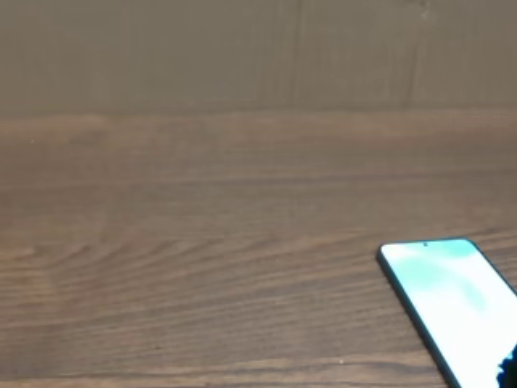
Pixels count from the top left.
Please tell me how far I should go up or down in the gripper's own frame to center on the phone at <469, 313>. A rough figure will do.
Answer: Down: 15 cm.
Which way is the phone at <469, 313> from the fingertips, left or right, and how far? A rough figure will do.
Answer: Right: 15 cm.
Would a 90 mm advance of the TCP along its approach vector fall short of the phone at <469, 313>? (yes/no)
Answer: Yes.
